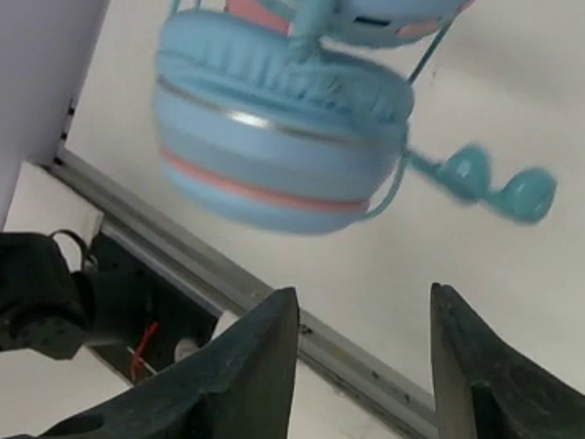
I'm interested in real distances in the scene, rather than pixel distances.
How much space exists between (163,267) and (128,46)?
23.5 cm

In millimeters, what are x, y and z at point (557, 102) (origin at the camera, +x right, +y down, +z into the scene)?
(151, -67, 353)

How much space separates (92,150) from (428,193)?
414mm

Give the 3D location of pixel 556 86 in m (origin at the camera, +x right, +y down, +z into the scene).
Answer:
(0.151, -0.077, 0.355)

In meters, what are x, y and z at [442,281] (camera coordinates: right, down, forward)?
(0.094, 0.039, 0.396)

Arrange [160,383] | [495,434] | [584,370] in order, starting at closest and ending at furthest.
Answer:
[495,434] < [160,383] < [584,370]

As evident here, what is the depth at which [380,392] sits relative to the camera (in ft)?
1.379

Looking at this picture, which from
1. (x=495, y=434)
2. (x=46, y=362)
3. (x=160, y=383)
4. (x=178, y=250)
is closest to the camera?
(x=495, y=434)

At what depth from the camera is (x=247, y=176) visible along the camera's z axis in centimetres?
17.6

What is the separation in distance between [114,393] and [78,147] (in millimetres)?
263

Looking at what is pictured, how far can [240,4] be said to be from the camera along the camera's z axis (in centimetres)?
17.9

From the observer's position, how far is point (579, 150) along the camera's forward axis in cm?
34.2

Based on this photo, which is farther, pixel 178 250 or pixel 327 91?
pixel 178 250

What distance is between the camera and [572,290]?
33.7 cm

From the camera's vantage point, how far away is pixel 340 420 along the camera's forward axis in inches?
17.32

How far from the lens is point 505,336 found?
1.190ft

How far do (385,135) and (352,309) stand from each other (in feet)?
0.911

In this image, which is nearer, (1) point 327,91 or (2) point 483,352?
(2) point 483,352

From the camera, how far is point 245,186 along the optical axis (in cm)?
17.9

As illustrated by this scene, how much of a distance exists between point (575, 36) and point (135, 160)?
0.428m

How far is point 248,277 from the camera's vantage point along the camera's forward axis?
51.9cm

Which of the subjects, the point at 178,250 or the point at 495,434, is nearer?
the point at 495,434

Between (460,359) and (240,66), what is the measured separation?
4.00 inches
